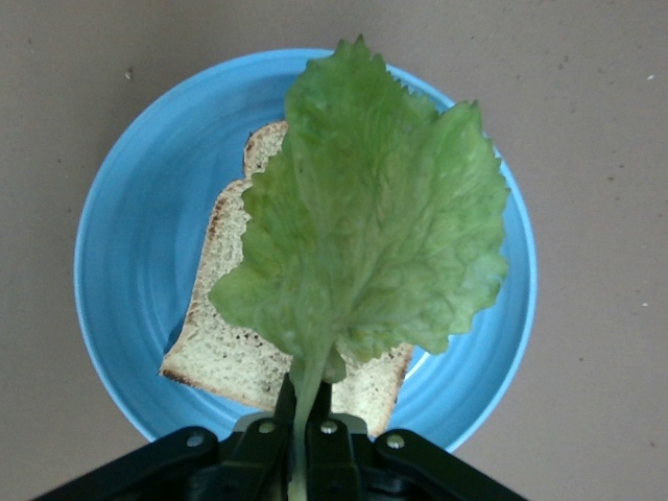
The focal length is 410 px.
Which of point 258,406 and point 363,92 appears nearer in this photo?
point 363,92

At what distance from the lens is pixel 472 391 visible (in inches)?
7.32

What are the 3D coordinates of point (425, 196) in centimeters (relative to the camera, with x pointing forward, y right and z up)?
(13.2, 2.9, 1.8)

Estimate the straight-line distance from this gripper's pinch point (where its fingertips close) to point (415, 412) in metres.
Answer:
0.06

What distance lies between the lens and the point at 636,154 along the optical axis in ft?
0.63

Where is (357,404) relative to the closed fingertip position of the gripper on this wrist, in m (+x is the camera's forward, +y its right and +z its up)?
(0.022, 0.020, -0.011)

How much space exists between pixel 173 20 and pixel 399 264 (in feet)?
0.49

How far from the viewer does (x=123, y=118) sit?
0.605 ft

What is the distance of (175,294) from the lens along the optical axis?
0.19 metres

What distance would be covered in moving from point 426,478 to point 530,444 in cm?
15.0

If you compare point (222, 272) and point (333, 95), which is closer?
point (333, 95)

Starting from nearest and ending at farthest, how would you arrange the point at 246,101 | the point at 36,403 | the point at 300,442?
the point at 300,442
the point at 246,101
the point at 36,403

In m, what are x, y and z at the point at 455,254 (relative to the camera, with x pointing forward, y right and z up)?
(0.138, 0.041, -0.001)

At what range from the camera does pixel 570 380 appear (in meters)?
0.21

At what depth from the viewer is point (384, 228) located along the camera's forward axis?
132 mm

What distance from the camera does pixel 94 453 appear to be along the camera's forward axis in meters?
0.21

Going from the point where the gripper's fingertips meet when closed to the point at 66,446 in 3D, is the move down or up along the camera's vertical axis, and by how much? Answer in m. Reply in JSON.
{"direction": "down", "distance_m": 0.042}

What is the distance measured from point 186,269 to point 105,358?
5.1cm

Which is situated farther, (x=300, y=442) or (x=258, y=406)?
(x=258, y=406)

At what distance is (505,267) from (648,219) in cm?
10.8

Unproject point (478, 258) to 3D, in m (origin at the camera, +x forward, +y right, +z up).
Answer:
(0.140, 0.049, -0.002)

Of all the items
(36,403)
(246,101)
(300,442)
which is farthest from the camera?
(36,403)

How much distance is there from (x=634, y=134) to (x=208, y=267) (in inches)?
8.12

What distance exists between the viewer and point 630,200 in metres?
0.19

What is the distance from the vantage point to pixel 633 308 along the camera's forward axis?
0.663 ft

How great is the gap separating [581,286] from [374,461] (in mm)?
152

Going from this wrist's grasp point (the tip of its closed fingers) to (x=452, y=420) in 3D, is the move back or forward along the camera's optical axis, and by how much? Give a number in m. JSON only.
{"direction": "forward", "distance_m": 0.023}
